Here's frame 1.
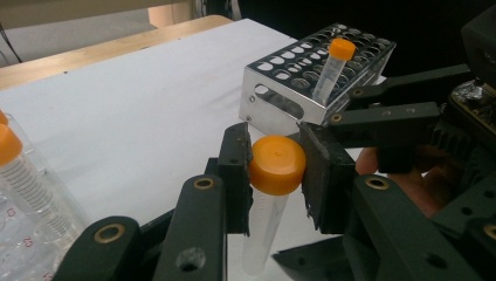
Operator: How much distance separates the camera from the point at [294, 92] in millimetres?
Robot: 257 millimetres
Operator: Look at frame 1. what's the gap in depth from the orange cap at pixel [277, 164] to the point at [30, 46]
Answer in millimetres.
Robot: 1616 millimetres
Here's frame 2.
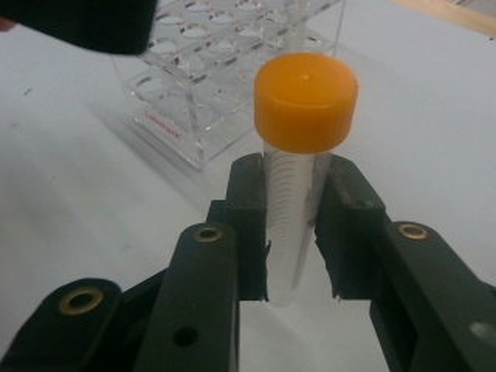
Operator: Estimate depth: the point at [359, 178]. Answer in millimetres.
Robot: 86 millimetres
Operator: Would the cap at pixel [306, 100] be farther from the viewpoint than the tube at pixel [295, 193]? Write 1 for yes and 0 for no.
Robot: 0
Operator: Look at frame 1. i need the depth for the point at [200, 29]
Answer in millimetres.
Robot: 565 millimetres
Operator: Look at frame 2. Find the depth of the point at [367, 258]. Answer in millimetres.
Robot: 78 millimetres
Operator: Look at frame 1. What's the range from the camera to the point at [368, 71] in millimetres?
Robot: 322 millimetres
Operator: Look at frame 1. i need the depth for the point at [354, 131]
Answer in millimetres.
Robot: 127 millimetres
